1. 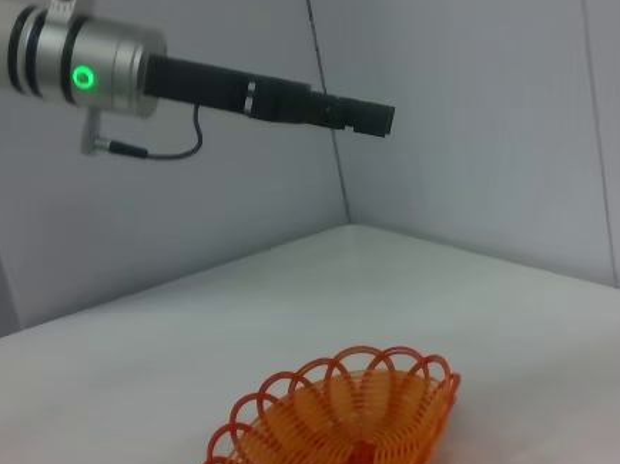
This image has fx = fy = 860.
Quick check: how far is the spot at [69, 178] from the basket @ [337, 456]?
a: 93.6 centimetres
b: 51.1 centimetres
b
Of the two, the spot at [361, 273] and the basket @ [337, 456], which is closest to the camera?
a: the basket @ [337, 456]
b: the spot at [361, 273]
a
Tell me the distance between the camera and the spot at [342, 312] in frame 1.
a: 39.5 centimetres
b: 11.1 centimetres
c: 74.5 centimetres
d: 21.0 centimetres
c
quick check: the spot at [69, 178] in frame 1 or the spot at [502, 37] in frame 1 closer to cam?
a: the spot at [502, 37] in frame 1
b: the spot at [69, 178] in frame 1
a
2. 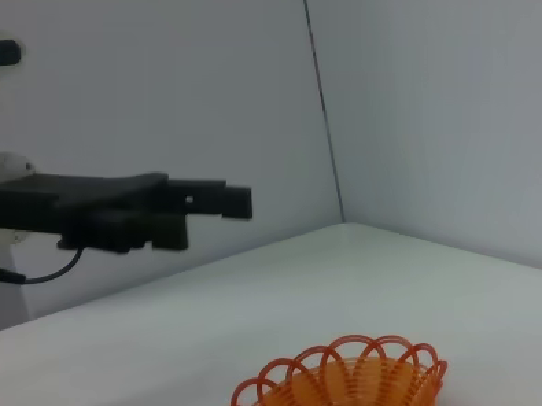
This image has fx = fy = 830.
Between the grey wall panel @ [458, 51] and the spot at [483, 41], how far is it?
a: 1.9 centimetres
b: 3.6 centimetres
b
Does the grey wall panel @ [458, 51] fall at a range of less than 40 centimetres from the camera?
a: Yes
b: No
b
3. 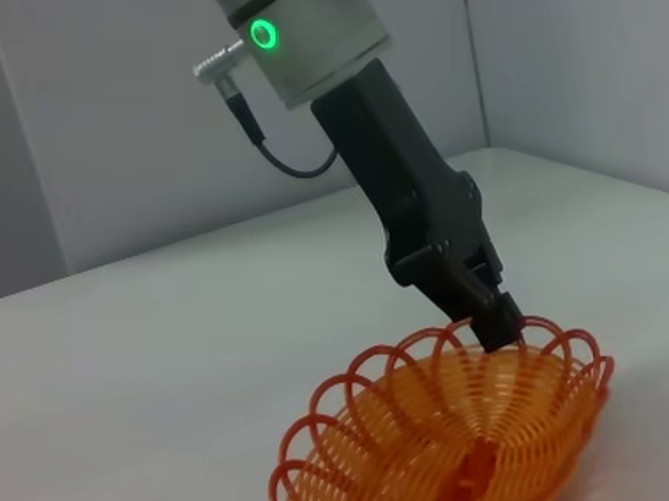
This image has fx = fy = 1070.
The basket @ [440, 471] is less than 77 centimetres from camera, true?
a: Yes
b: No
a
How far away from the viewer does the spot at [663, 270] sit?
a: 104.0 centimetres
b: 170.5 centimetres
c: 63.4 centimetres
c
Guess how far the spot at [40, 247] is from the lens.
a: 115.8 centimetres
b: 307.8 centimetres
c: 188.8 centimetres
a
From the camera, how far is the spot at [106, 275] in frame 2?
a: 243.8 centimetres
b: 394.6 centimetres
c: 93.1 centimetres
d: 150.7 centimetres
c
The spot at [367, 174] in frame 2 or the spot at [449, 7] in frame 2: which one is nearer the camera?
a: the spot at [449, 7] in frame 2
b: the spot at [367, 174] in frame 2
a
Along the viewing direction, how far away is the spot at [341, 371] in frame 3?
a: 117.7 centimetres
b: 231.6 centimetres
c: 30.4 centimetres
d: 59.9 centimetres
d
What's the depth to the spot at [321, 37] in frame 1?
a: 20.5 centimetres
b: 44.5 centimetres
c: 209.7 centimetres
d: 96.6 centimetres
d
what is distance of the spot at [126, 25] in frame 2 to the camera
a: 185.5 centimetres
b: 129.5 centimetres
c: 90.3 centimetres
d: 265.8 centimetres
c
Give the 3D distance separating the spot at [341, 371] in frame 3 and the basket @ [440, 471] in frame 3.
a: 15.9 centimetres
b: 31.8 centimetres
a
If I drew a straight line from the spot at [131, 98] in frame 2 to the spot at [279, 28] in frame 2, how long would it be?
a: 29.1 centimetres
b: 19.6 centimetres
b
